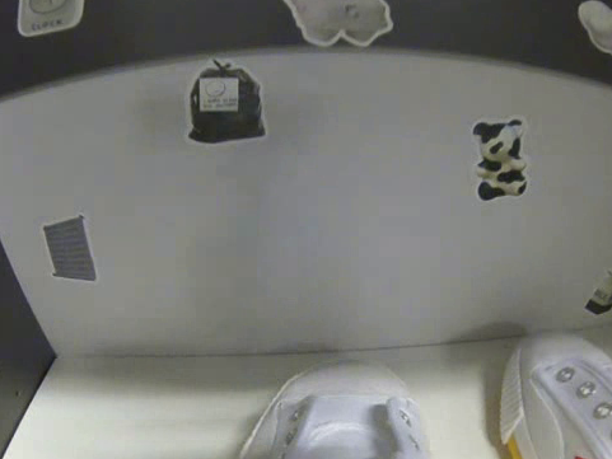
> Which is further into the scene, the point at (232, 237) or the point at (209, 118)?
the point at (232, 237)
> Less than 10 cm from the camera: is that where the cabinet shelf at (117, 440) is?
no
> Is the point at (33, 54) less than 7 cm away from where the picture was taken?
no
